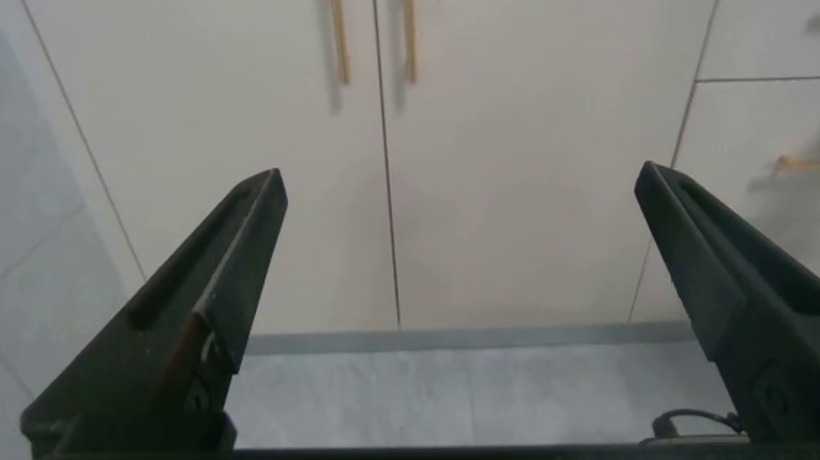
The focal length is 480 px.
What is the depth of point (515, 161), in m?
0.65
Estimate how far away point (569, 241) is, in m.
0.72
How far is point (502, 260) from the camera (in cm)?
74.2
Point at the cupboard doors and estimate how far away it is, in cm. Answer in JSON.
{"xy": [371, 110], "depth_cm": 60.4}
